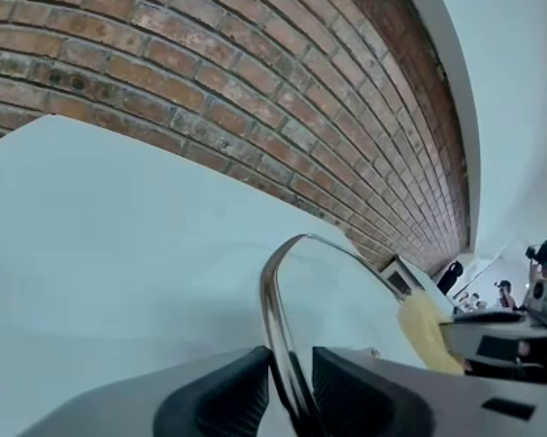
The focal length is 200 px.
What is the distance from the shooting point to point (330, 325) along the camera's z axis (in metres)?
0.232

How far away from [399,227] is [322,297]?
40.95 inches

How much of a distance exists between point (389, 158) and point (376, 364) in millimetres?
831

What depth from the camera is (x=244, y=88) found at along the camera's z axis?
44.3cm

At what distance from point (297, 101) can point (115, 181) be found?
1.509ft

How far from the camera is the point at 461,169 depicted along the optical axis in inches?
36.31

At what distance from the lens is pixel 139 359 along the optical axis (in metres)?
0.094

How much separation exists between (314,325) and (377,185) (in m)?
0.740

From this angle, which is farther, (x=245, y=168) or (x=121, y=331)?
(x=245, y=168)

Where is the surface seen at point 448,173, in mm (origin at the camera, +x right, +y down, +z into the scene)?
(980, -297, 899)

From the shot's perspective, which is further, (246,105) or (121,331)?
(246,105)

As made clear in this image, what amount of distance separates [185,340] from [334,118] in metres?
0.630

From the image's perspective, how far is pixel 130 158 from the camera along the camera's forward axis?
0.895 ft

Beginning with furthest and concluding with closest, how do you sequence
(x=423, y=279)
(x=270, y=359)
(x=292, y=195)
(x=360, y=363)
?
(x=423, y=279), (x=292, y=195), (x=270, y=359), (x=360, y=363)

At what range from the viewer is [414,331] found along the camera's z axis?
139 mm

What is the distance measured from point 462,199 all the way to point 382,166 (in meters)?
1.100

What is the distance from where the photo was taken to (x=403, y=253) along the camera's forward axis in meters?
1.320

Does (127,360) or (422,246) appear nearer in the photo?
(127,360)

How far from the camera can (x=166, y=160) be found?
340mm

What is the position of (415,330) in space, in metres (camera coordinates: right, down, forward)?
(0.133, 0.101, 0.139)

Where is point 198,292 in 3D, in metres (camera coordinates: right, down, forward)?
(-0.069, 0.065, 0.165)

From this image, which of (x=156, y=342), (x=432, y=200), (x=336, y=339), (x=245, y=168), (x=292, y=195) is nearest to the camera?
(x=156, y=342)

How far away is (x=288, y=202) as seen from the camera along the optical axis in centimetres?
68.7
